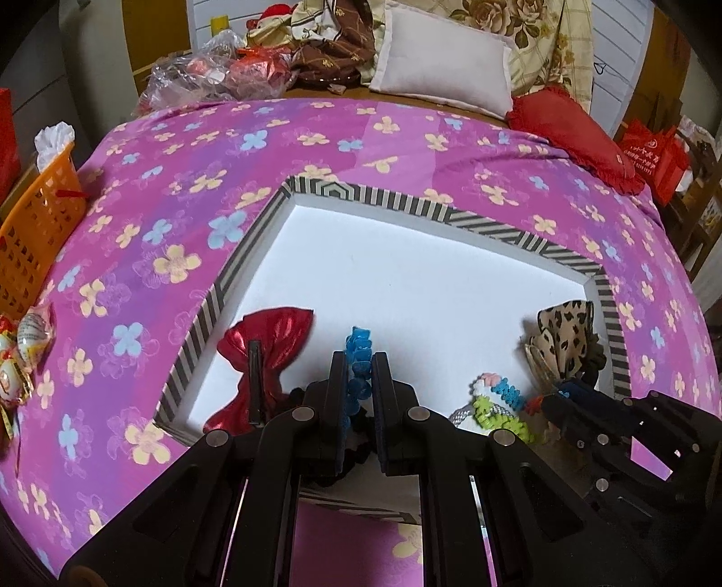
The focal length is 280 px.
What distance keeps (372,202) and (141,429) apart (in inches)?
10.43

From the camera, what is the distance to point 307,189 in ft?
0.783

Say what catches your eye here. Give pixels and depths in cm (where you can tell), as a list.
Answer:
- tray (370,197): 23.1 cm
- pillow (441,76): 53.1 cm
- beaded bracelet (358,361)
- bow (266,337): 16.7 cm
- bedspread (189,211): 25.7 cm
- basket (32,239)

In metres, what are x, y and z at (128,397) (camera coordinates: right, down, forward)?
(-0.177, 0.079, 0.151)

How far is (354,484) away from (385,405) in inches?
3.73

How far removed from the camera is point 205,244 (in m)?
0.223

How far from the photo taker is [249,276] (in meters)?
0.204

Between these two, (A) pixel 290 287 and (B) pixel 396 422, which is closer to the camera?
(B) pixel 396 422

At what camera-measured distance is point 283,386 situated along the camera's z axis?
0.169m

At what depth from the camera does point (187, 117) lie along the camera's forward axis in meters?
0.423

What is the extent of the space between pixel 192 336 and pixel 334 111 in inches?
17.10

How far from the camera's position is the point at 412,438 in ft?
0.236

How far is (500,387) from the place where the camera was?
6.53 inches

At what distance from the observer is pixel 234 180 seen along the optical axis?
287 mm

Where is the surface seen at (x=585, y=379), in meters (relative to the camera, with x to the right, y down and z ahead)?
(0.162, 0.059, 0.141)

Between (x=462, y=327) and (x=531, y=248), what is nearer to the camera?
(x=462, y=327)

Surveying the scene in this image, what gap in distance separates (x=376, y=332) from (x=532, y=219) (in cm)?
25.1

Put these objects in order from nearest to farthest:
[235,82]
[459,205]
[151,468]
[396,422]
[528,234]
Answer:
[396,422], [151,468], [528,234], [459,205], [235,82]
